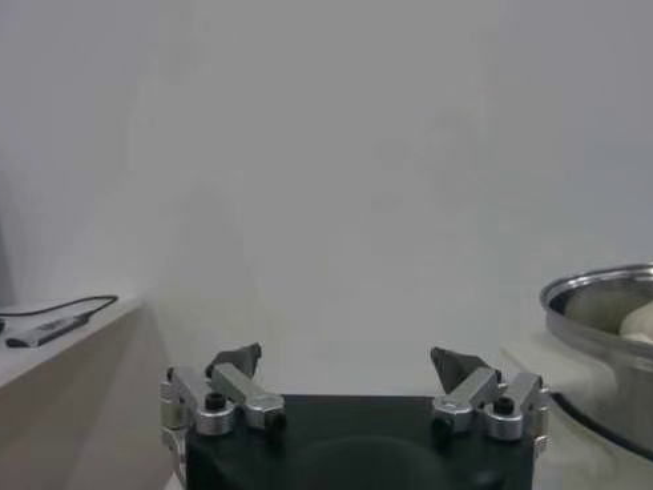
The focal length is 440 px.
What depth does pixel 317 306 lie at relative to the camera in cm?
67.4

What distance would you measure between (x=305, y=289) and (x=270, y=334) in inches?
3.55

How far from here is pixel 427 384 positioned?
2.227 ft

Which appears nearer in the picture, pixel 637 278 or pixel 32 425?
pixel 637 278

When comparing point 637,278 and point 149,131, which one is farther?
point 149,131

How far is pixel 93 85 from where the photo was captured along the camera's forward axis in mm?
656

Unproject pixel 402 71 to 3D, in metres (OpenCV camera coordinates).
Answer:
(0.110, -0.252, 0.634)

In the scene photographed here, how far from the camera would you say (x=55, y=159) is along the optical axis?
0.67 metres

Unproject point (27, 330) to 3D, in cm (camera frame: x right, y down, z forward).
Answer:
(-35.5, 10.2, 51.7)

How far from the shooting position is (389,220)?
0.66 m

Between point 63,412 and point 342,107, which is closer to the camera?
point 342,107

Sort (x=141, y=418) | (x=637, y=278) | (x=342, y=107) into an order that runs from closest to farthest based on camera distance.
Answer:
(x=637, y=278), (x=342, y=107), (x=141, y=418)

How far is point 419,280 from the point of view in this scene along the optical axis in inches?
26.14

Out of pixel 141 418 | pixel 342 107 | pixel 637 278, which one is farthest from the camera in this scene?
pixel 141 418

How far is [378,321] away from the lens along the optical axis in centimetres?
67.3

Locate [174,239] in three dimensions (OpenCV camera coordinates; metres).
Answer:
(-0.233, -0.009, 0.673)

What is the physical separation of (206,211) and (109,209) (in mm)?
152

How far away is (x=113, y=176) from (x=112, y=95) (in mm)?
120

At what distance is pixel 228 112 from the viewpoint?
65.1 centimetres

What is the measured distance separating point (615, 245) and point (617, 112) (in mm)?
194

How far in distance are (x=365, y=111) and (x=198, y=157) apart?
0.845ft

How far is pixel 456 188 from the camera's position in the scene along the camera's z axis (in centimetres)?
64.8

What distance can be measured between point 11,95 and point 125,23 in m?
0.21
